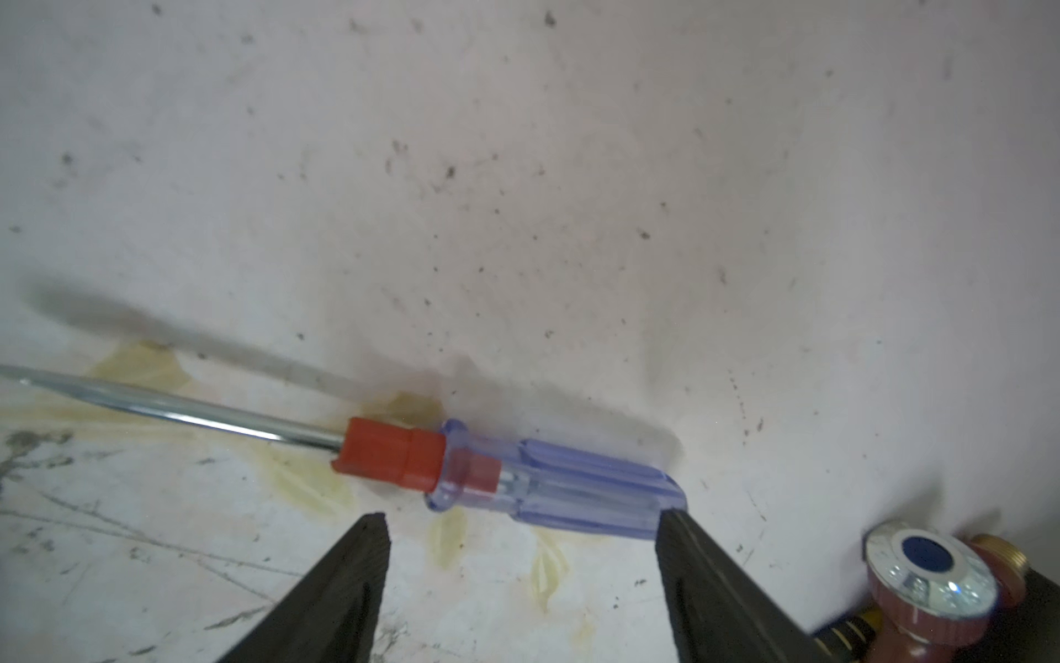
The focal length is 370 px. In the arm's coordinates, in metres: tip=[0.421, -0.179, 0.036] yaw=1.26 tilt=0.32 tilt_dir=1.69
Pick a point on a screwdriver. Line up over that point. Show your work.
Screwdriver: pixel (550, 482)
Going straight down, the gripper lands at: (519, 522)
Offset right in the picture ≈ 0.008 m
Offset up in the picture ≈ 0.012 m
Picture right, in the arm's axes = (cos(yaw), sin(yaw)) = (cos(1.26), sin(1.26)) = (0.306, 0.952)
Picture up, in the arm's axes = (-sin(yaw), cos(yaw)) = (-0.952, 0.306)
Move = offset right × picture right + offset up × picture up = 0.008 × (0.306, 0.952) + 0.012 × (-0.952, 0.306) = (-0.009, 0.011) m
New position = tip + move = (0.421, -0.179) + (-0.009, 0.011) = (0.412, -0.168) m
Distance to move = √((-0.009)² + 0.011²) = 0.014 m
Already lined up (within 0.02 m)? 0.014 < 0.02, so yes
